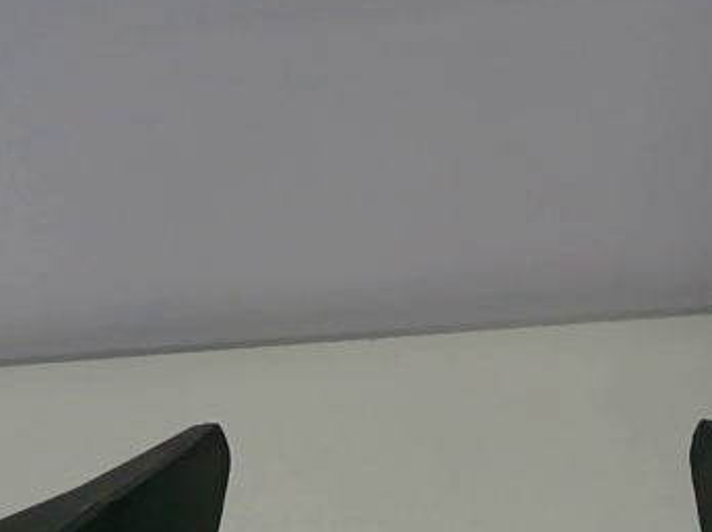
1. Please determine whether the surface at (48,260) is closer to the camera than the surface at (351,17).
No
2. How far does the surface at (269,491) lie from the point of view of this shot?
29.8 inches
3. Find the distance between the surface at (585,186) and the surface at (106,238).
20.0 inches
